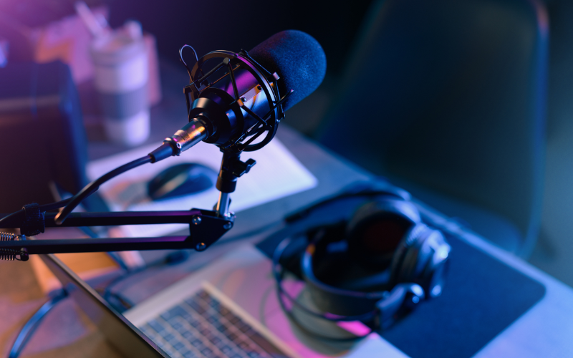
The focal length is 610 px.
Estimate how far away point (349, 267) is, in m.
0.733
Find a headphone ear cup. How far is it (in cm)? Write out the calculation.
Pixel: (379, 230)
Endpoints: (354, 258), (405, 201)
Size in the image = sqrt((405 - 354)**2 + (258 - 201)**2) = 76 px
Physical size ~ 8.9 cm
Distance from the camera = focal length * physical size / size in the image = 610 * 8.9 / 76 = 71.4 cm
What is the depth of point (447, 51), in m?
1.087
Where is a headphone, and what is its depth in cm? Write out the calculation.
Pixel: (367, 262)
Endpoints: (277, 283), (449, 245)
Size in the image = sqrt((449 - 277)**2 + (283 - 245)**2) = 176 px
Physical size ~ 20.0 cm
Distance from the camera = focal length * physical size / size in the image = 610 * 20.0 / 176 = 69.3 cm
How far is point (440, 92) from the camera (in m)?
1.116
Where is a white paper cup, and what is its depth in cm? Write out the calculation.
Pixel: (122, 84)
Endpoints: (118, 28), (128, 144)
Size in the image = sqrt((128 - 118)**2 + (144 - 28)**2) = 116 px
Physical size ~ 17.9 cm
Distance from the camera = focal length * physical size / size in the image = 610 * 17.9 / 116 = 94.1 cm
